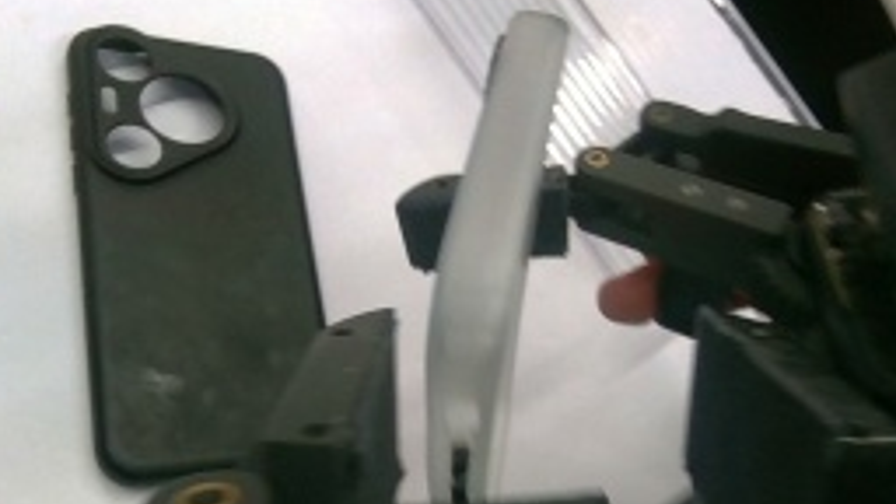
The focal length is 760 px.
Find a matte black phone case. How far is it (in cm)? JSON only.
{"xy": [197, 253], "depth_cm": 25.6}
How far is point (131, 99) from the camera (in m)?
0.263
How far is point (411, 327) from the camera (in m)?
0.299
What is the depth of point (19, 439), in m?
0.220
